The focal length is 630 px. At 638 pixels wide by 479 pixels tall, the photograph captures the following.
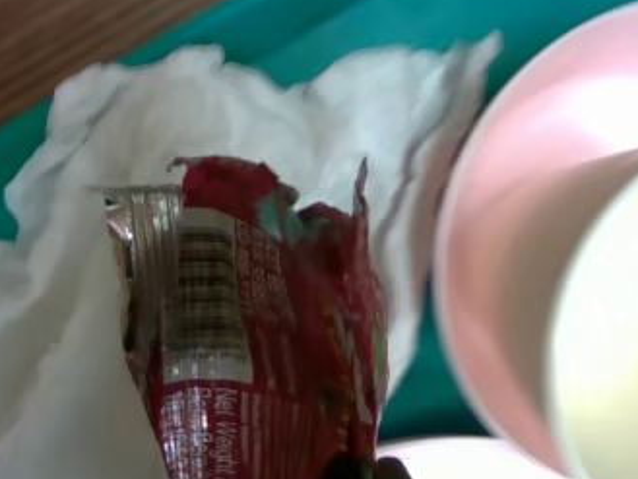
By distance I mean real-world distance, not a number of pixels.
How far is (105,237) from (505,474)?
0.411 ft

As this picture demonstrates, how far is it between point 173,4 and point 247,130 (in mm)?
48

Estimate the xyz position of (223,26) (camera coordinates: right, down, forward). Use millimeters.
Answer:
(-24, -54, 165)

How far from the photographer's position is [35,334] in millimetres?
159

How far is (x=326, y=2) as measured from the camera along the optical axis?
0.569 feet

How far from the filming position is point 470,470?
173 millimetres

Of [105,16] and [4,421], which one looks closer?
[4,421]

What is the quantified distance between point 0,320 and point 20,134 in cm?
4.7

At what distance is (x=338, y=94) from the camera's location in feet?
0.544

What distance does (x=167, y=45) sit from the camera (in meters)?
0.162

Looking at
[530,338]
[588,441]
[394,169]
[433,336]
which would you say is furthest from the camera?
[433,336]

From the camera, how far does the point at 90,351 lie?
0.156 meters

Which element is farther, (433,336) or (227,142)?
(433,336)

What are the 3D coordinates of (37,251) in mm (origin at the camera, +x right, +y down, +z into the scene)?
(-70, 3, 163)

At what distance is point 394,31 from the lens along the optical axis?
0.586ft

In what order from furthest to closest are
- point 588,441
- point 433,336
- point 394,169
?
point 433,336, point 394,169, point 588,441

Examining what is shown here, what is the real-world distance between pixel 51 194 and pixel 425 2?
4.46 inches

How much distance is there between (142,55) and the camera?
160 mm

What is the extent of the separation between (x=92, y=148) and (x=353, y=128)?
0.065 m

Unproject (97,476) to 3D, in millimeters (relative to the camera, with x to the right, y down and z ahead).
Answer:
(-55, 59, 160)

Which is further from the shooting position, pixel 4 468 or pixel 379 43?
pixel 379 43

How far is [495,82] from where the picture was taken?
181 mm
